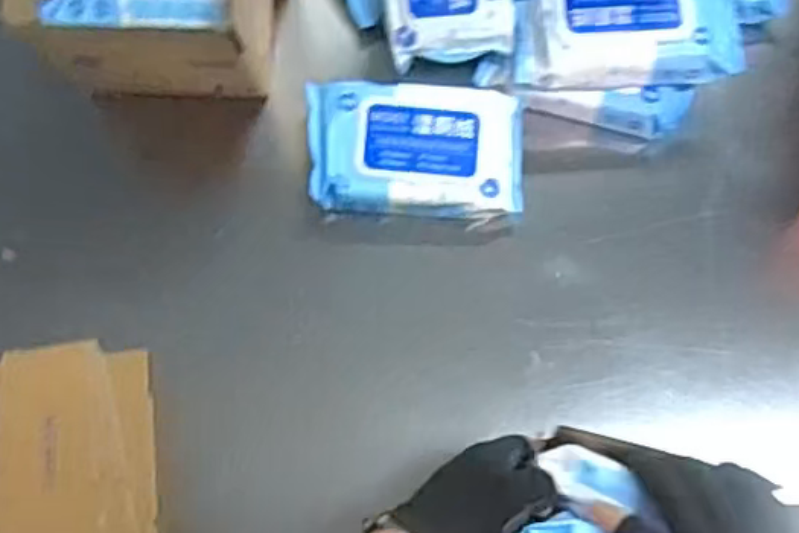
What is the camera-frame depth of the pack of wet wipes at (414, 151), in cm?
74.3
